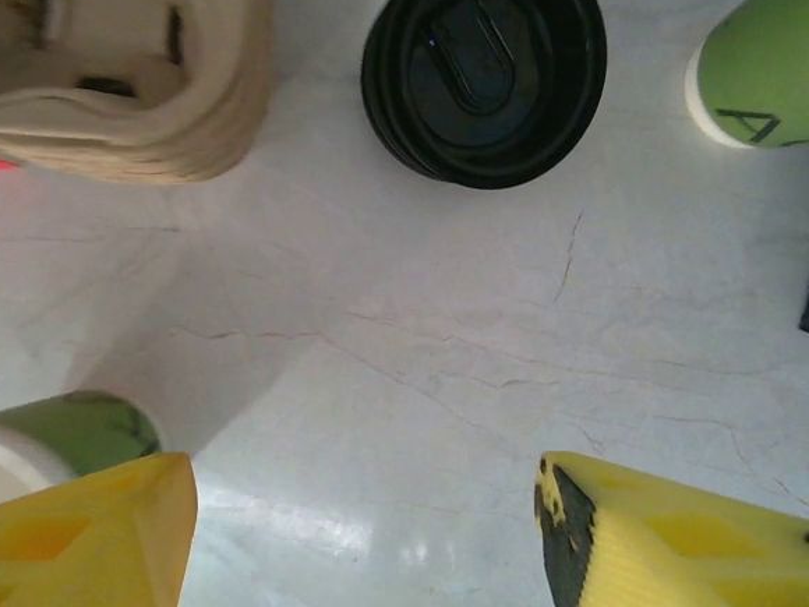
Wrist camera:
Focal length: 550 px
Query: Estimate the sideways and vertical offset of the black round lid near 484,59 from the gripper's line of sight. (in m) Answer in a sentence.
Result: Shift it 0.050 m right and 0.053 m up.
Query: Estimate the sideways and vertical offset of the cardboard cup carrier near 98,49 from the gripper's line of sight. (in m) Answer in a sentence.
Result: Shift it 0.098 m left and 0.058 m up.
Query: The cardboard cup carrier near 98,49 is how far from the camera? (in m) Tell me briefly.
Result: 0.202 m, roughly.
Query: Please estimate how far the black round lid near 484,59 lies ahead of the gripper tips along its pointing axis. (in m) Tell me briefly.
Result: Roughly 0.171 m.
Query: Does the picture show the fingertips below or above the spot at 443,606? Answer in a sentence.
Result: In the picture, the fingertips are above the spot at 443,606.
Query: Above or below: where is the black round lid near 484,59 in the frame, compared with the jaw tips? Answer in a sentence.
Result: The black round lid near 484,59 appears above the jaw tips in the frame.
